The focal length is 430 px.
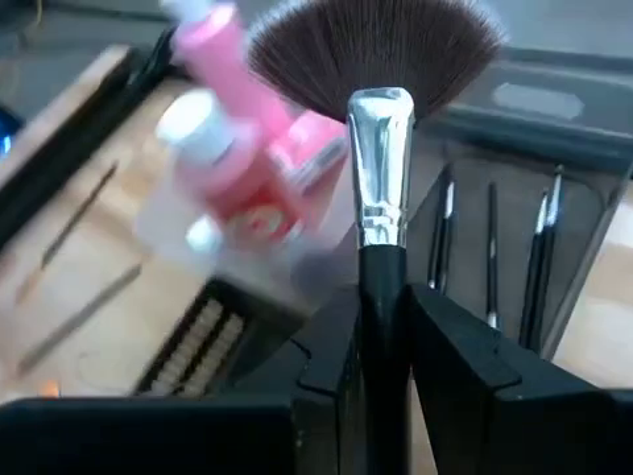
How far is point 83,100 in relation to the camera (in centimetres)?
59.6

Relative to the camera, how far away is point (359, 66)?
12.2cm

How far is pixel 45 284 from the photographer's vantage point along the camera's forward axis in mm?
448

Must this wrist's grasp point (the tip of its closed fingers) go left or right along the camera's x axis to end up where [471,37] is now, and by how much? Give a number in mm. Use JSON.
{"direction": "right", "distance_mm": 27}

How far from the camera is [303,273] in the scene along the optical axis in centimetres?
27.7

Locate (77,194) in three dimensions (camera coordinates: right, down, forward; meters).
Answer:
(-0.271, -0.049, 0.510)

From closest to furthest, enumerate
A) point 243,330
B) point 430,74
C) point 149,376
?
point 430,74, point 149,376, point 243,330

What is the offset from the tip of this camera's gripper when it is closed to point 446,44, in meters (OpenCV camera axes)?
(0.019, -0.074, 0.014)

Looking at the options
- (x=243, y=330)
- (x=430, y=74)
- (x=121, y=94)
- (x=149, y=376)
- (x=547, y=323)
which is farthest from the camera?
(x=121, y=94)

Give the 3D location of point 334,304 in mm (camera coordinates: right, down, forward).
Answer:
(4, 14, 93)

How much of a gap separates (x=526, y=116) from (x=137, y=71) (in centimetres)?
49.4

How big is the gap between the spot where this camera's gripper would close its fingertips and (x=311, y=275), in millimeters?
169

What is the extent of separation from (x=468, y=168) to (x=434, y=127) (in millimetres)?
49

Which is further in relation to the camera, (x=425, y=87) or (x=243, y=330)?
(x=243, y=330)

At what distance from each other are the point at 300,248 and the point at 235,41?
16.2cm

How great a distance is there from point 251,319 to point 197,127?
15.5 centimetres

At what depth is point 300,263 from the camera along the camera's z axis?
0.909 feet

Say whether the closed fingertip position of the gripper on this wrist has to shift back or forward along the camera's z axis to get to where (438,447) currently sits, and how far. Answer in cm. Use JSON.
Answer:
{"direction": "back", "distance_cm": 2.7}

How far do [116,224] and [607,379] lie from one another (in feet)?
1.452

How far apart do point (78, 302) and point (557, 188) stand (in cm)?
42.4

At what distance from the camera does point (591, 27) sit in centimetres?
43.3

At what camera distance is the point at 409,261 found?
0.313m

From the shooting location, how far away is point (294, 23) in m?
0.125

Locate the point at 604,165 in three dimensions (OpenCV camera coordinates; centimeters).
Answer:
(20.3, -5.1, 28.6)

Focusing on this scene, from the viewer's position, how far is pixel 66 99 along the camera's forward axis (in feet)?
2.056

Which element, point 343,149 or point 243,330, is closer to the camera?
point 243,330

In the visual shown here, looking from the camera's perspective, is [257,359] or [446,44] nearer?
[446,44]
